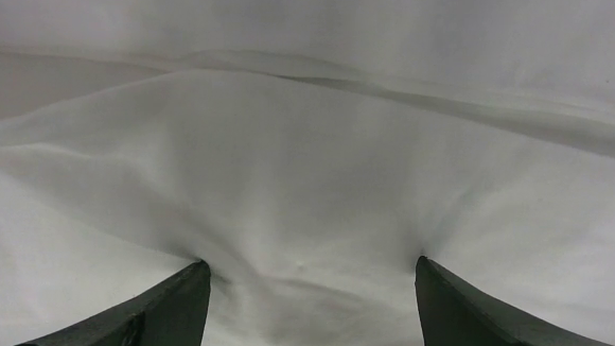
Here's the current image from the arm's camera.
<question>Moving forward 3 centimetres along where it's aimed, does the hand stay short of the white cloth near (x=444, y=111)?</question>
<answer>no</answer>
<question>How far must I translate sideways so my jaws align with the white cloth? (in cm)</question>
<answer>Seen from the wrist camera, the white cloth is offset from the fingertips by 3.9 centimetres to the right.</answer>
